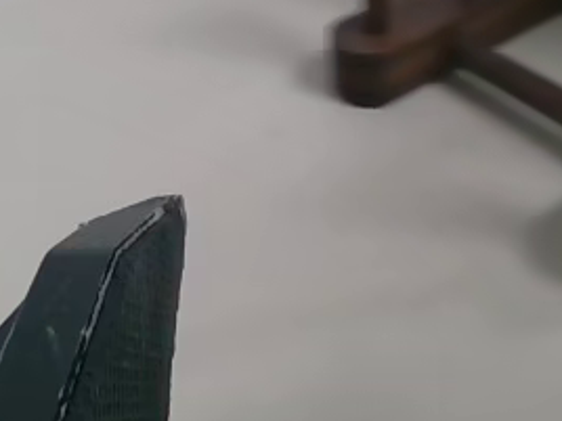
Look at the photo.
Point (x=454, y=133) lies at roughly 9 inches from the camera.
Point (x=101, y=308) has a depth from the camera of 3 inches.
The scene depth at point (x=428, y=202) is 8 inches.
Between point (x=422, y=153) and point (x=441, y=260), the greater distance from the camera belongs to point (x=422, y=153).
Looking through the camera, point (x=393, y=1) is about 10 inches away.
